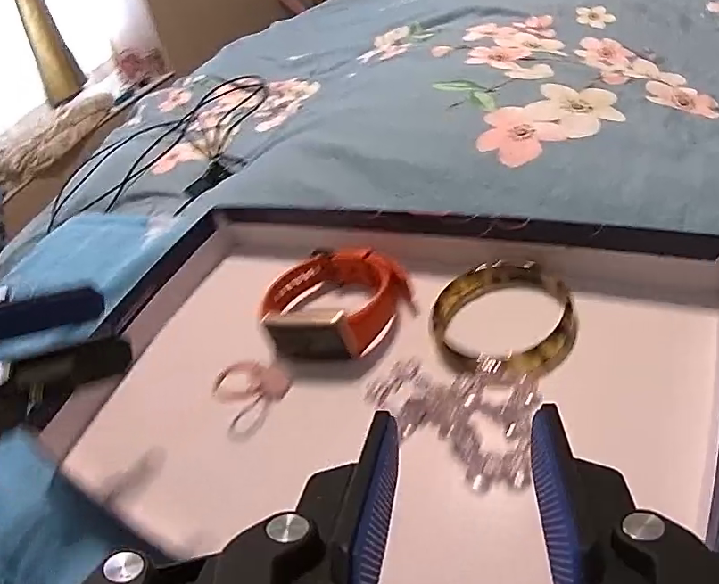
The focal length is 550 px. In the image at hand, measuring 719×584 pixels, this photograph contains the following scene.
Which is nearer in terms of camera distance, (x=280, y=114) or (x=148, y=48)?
(x=280, y=114)

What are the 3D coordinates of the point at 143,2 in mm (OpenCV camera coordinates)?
(-1041, -1287, 2110)

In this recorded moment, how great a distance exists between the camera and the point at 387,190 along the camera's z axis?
0.484 metres

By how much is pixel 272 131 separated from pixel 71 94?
1973 mm

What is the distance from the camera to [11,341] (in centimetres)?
20.5

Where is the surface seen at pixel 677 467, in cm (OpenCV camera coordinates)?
(10.5, 6.1, 15.5)

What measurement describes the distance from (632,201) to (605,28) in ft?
1.479

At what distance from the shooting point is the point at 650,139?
0.415 m

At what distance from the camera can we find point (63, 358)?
6.61 inches

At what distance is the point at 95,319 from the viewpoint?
0.222m

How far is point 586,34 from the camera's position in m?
0.653

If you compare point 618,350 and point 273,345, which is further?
point 273,345

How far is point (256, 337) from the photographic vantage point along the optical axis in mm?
280

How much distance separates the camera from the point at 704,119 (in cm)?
43.0

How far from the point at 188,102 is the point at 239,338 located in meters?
0.907

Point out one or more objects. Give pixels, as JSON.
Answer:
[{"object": "bead bracelet", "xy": [467, 415]}, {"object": "watch", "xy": [335, 304]}]

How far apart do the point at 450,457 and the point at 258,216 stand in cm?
19.7

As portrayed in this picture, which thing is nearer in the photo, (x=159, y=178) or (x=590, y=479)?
(x=590, y=479)
